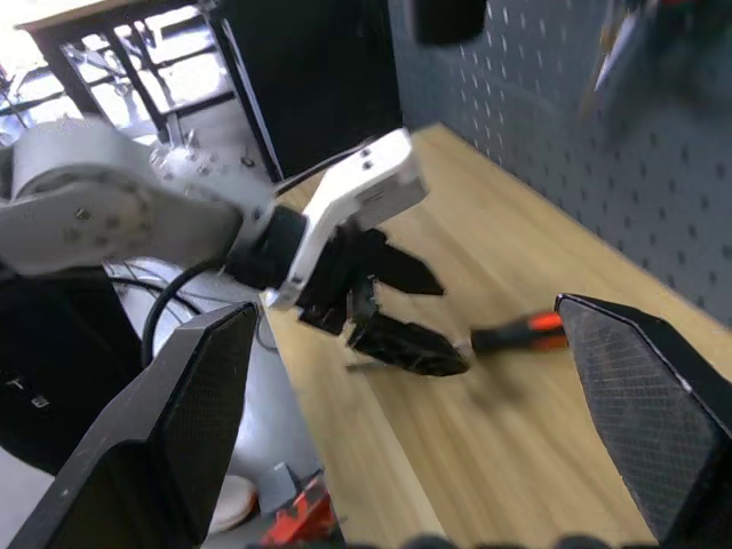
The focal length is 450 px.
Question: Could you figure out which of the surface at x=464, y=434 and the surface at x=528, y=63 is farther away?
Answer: the surface at x=528, y=63

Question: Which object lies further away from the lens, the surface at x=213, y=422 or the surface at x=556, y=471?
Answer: the surface at x=556, y=471

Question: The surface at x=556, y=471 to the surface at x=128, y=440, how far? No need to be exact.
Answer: 28cm

